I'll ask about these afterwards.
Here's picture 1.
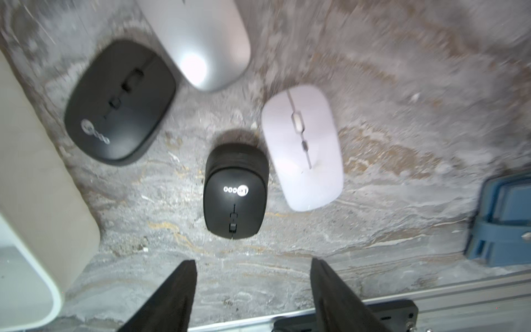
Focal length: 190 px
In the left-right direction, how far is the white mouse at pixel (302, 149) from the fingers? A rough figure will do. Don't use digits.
Right: four centimetres
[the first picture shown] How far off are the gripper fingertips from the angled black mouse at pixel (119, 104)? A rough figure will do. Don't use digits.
Fourteen centimetres
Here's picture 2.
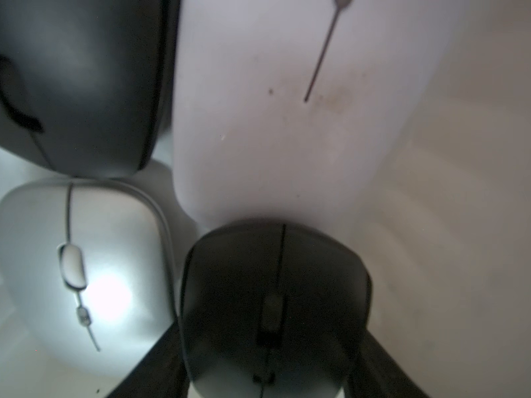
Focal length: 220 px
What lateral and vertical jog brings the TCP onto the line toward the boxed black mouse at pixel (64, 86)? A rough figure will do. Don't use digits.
Left: five centimetres, up: nine centimetres
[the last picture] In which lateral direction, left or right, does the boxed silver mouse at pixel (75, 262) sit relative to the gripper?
Left
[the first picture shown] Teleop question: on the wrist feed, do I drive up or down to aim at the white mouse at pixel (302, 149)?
Up
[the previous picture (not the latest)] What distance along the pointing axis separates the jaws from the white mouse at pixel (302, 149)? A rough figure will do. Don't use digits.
Eight centimetres
